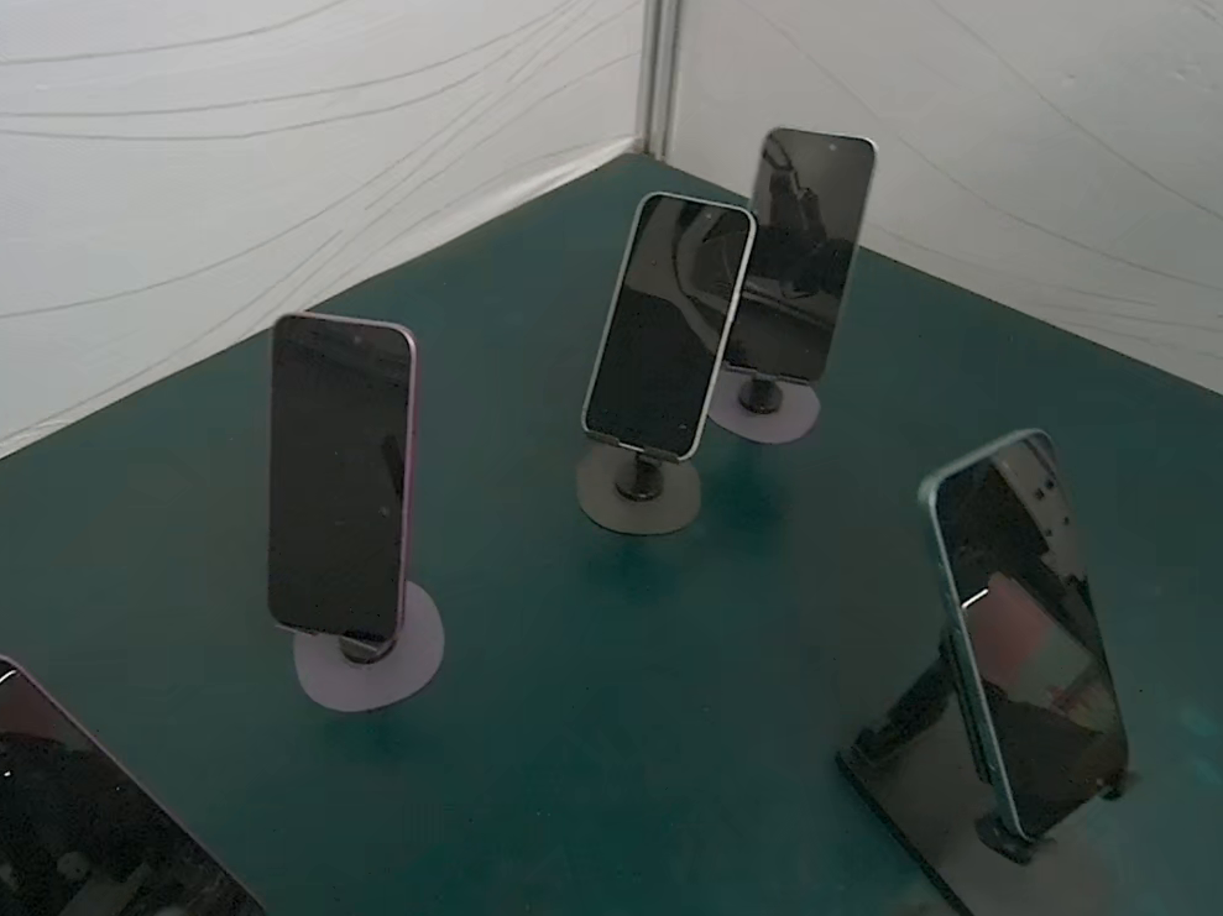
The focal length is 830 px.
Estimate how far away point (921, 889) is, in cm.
38.1
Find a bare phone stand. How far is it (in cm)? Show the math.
Location: (353, 679)
Endpoints: (302, 689), (442, 623)
Span in the image = √((442 − 302)² + (689 − 623)²) = 155 px
Real span ≈ 8.2 cm
Distance = focal length × real span ÷ span in the image = 830 × 8.2 ÷ 155 = 43.9 cm
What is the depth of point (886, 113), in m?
0.77
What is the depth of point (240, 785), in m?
0.41
